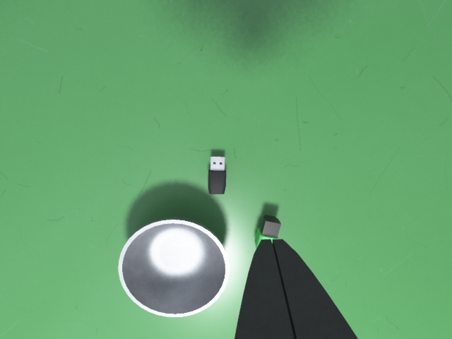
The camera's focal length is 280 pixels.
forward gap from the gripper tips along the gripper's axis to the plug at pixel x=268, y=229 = 4 in.
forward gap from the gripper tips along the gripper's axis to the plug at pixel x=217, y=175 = 4 in.
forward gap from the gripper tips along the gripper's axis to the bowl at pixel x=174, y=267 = 3 in.
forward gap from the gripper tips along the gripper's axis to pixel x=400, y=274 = 4 in.
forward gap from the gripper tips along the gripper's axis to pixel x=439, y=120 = 5 in.
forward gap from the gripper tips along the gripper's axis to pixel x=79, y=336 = 3 in.
